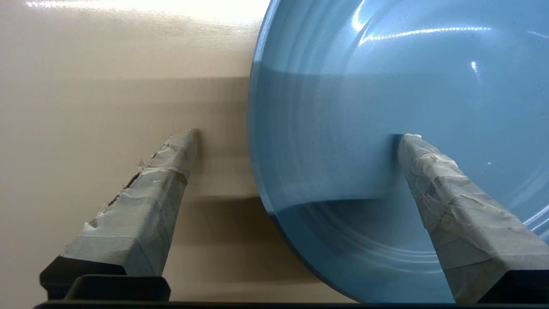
Guess how far the point at column 1, row 130 is from the lens. No need to be exact.
Looks like 123 mm.
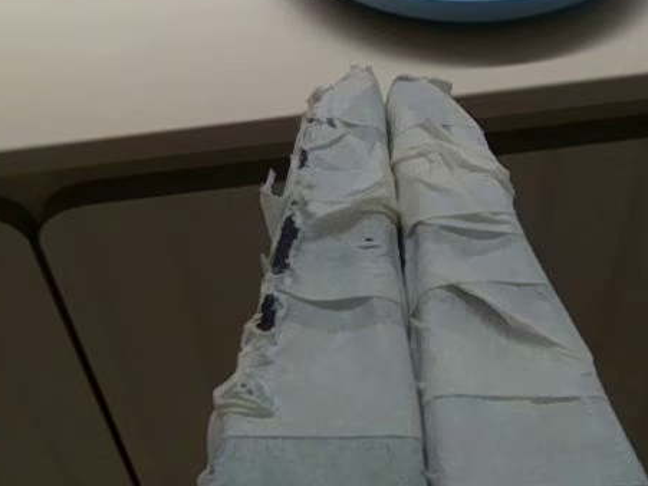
Guess how far the point at column 15, row 358 is from the lens. No need to be exact.
Looks like 489 mm.
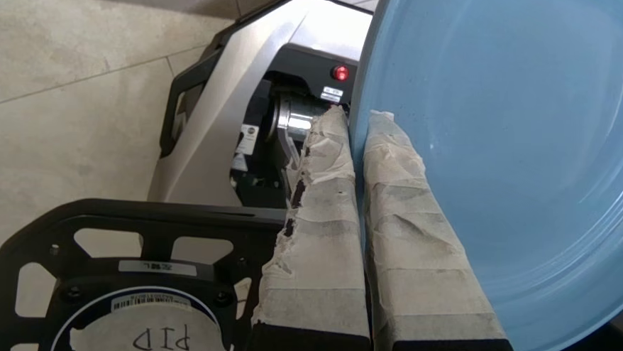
Guess how far the point at column 333, row 25 is from the lens. No need to be exact.
Looks like 786 mm.
